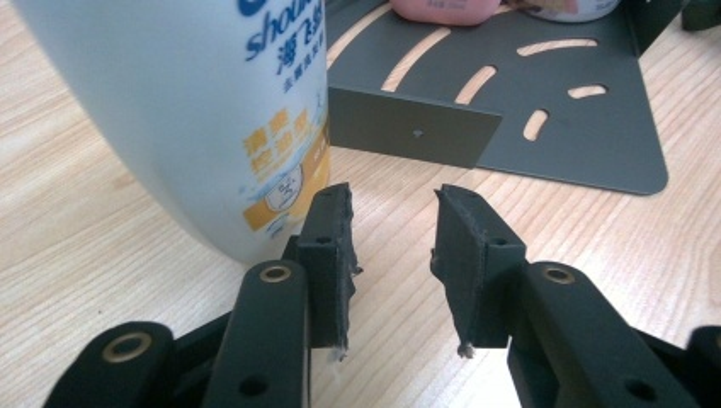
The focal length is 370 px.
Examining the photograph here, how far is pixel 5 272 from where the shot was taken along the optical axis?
5.97 inches

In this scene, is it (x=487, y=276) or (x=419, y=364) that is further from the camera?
(x=419, y=364)

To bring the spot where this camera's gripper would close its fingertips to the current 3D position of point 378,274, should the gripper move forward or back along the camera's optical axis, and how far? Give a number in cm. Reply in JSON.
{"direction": "forward", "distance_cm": 4.6}

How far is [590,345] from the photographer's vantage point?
54 mm

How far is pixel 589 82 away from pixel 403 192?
0.452 feet

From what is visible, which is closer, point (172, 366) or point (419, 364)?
point (172, 366)

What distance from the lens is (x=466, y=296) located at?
8.4 cm

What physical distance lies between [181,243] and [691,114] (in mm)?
281

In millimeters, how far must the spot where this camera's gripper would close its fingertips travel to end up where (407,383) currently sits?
67

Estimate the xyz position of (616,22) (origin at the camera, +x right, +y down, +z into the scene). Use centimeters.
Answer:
(16.9, -12.0, 24.2)

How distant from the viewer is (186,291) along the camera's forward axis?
0.499ft

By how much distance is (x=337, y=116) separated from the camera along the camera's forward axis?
0.547 ft

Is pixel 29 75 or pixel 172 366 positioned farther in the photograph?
pixel 29 75

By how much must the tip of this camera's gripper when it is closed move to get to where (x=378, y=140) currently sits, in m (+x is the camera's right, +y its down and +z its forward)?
(-0.001, -0.038, 0.064)

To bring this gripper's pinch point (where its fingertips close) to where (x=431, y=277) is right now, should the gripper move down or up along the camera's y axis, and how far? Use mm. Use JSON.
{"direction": "down", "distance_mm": 24}

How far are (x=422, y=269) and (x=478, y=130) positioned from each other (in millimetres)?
65

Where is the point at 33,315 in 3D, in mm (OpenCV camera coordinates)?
(-129, 44, 145)

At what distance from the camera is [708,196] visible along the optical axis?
0.609 ft

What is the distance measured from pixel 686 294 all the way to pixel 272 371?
192mm

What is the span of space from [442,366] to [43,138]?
0.710 ft

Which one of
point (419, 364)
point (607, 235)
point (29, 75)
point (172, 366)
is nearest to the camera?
point (172, 366)

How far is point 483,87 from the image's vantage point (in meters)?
0.210

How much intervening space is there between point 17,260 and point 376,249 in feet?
0.497

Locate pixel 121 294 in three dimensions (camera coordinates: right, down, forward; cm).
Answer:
(-9.8, 3.7, 15.0)

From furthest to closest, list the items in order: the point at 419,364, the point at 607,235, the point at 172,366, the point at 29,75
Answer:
the point at 29,75, the point at 607,235, the point at 419,364, the point at 172,366

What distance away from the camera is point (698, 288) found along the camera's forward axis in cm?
16.3

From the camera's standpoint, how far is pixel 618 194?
0.183 metres
